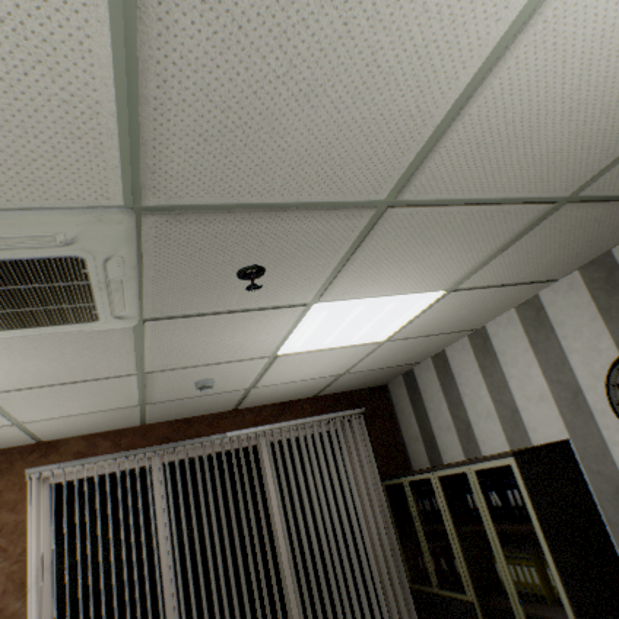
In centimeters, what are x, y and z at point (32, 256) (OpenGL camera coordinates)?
(-97, 19, -159)

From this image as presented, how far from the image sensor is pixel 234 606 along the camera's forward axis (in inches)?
189

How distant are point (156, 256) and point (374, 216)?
0.94 meters

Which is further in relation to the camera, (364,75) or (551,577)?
(551,577)

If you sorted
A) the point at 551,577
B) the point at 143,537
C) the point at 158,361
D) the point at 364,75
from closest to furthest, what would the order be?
the point at 364,75 → the point at 158,361 → the point at 551,577 → the point at 143,537

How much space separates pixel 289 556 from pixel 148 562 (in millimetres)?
1437

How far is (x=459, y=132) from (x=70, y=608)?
5.21 metres

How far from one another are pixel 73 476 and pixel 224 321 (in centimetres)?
325

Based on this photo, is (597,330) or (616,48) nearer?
(616,48)

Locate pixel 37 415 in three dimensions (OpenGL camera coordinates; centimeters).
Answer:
(-221, -85, -371)

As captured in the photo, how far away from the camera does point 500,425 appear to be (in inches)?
169

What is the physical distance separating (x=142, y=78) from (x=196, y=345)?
2094 millimetres

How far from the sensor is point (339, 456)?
543 centimetres

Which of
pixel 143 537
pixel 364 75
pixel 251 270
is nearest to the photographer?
pixel 364 75

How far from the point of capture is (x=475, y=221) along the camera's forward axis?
229cm

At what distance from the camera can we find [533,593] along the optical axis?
3661mm

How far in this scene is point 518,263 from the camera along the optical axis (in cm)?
300

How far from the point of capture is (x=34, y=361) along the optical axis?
264 cm

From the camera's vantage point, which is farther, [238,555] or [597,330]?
[238,555]

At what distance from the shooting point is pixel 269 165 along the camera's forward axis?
1540 millimetres

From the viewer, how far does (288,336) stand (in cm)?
334

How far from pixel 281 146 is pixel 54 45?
2.21ft

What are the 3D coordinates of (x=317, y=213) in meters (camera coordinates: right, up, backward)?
(0.03, 0.39, -1.89)
